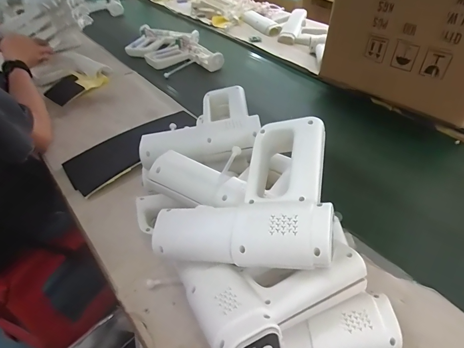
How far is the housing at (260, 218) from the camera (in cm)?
37.6
